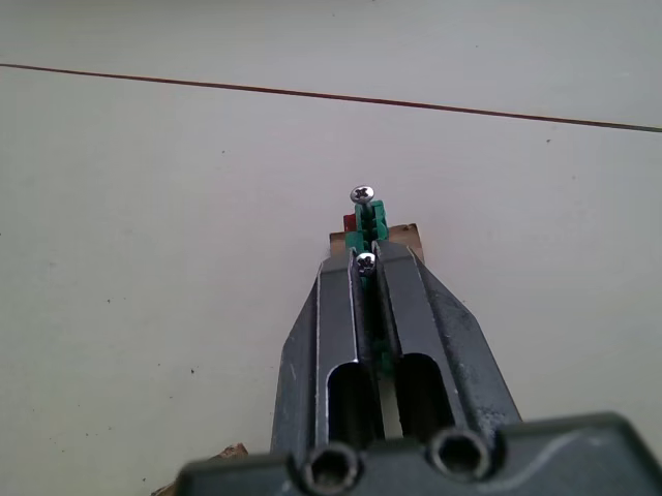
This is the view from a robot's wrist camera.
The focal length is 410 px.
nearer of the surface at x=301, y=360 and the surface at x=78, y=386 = The surface at x=301, y=360.
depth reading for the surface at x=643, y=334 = 9.3 cm.
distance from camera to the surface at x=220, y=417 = 9.5 cm.
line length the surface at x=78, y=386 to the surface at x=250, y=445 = 5.0 cm.
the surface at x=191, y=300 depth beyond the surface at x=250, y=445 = 2.4 cm.
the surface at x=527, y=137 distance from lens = 13.3 cm.
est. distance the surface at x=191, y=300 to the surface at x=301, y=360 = 5.9 cm.
